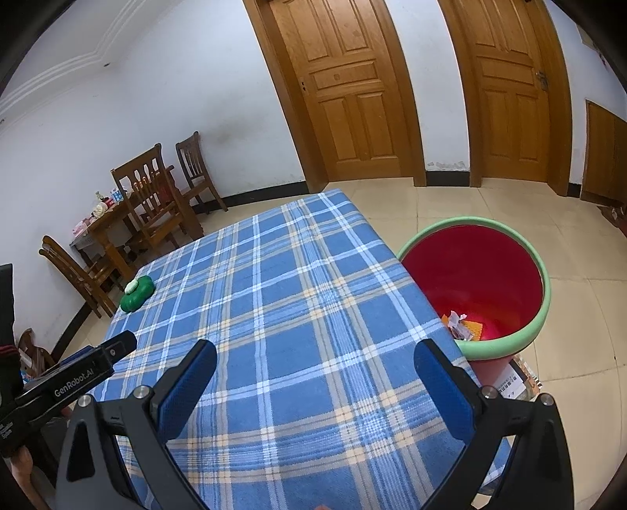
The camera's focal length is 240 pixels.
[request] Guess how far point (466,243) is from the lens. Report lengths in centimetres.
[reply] 35.3
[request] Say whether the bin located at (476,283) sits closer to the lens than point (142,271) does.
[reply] yep
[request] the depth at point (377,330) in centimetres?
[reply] 22.0
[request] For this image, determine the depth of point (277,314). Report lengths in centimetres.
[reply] 27.7
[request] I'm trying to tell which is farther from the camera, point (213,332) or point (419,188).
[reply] point (419,188)
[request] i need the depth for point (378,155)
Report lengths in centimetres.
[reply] 179.2
